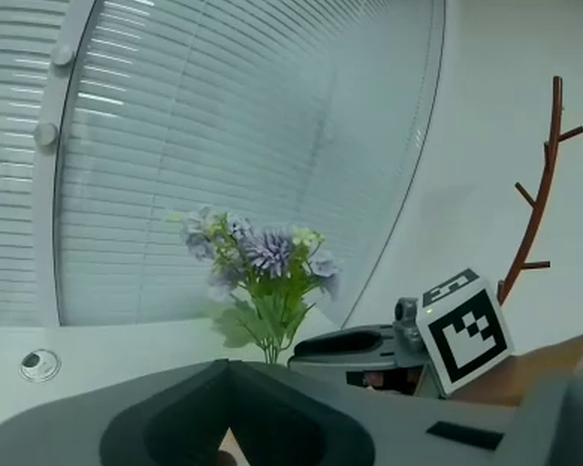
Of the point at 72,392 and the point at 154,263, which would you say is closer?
the point at 72,392

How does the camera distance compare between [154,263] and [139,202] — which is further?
[154,263]

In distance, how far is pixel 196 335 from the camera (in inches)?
15.93

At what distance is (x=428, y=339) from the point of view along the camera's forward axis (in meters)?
0.15

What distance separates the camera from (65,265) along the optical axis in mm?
248

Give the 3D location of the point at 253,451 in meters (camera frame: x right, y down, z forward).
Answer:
(-0.011, 0.099, 0.076)

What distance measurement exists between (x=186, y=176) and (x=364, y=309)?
37.93 inches

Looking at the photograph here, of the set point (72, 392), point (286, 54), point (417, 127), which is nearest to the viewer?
point (72, 392)

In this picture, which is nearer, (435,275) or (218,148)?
(218,148)

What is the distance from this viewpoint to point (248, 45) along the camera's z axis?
13.60 inches

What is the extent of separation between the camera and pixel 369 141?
673 millimetres

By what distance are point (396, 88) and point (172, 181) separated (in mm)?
761

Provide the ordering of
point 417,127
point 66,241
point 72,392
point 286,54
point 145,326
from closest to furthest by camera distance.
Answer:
point 72,392 < point 66,241 < point 145,326 < point 286,54 < point 417,127

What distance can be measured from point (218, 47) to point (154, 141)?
19.9 centimetres

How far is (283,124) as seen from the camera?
0.45m

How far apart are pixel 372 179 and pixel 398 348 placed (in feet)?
2.16

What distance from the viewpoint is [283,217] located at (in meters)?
0.54

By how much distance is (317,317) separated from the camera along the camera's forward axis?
2.236ft

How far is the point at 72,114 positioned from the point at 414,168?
109.0cm

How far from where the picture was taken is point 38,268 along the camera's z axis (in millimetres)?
204

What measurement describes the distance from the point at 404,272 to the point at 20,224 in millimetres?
1171

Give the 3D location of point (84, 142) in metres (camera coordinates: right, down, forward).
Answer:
(-0.287, -0.142, 0.227)

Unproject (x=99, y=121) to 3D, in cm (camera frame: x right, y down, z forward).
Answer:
(-26.4, -17.3, 23.3)
